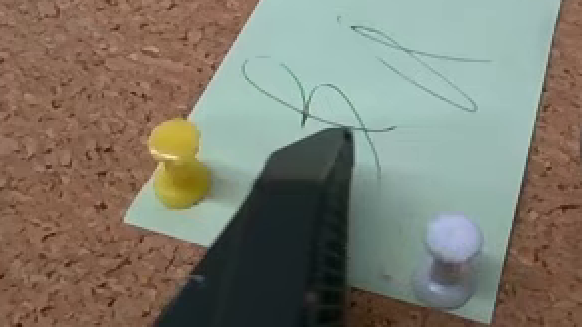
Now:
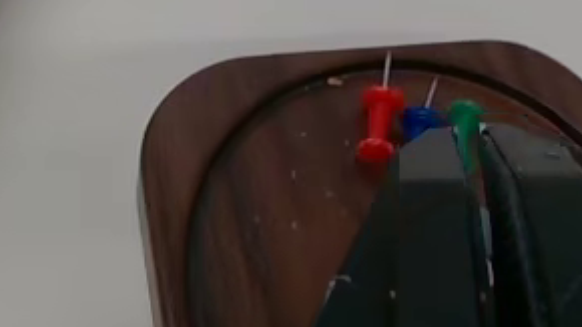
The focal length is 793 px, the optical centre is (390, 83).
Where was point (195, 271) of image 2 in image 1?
out of view
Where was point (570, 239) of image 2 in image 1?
on the gripper
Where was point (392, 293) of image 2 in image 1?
on the gripper
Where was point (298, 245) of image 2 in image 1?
out of view
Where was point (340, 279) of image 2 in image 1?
on the gripper
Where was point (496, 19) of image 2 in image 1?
out of view
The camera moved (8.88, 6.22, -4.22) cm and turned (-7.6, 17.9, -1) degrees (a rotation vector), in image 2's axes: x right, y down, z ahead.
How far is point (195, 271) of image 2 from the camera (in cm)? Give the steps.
Same point in image 1: out of view, so can't triangulate
Estimated depth ≈ 12.0 cm
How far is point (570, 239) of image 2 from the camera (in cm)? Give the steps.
Same point in image 1: it moves with the camera, so can't triangulate
Estimated depth ≈ 6.9 cm
